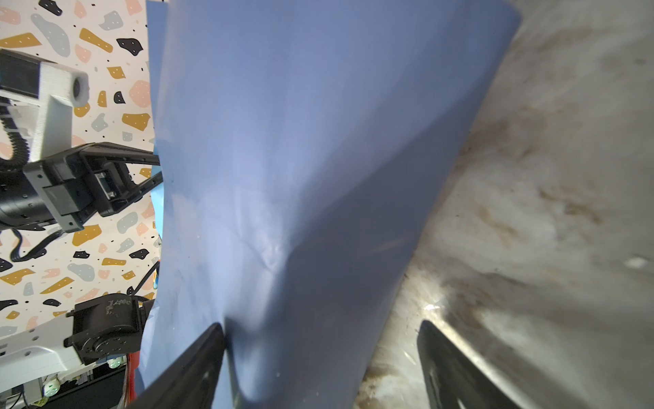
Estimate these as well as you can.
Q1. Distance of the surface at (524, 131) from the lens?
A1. 3.1 inches

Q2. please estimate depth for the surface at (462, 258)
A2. 3.8 inches

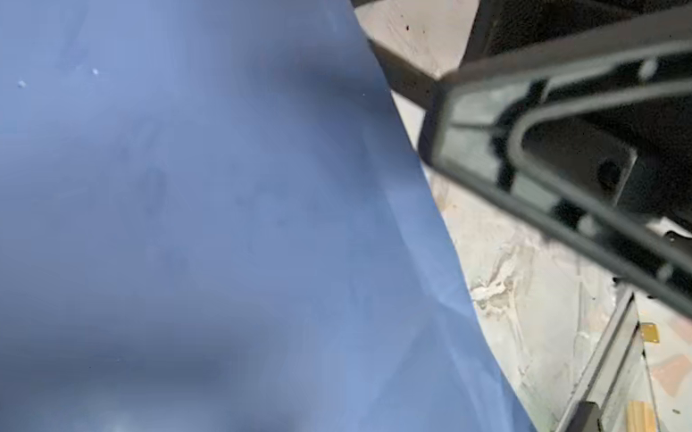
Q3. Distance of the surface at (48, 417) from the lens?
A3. 3.4 inches

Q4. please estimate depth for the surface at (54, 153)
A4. 3.3 inches

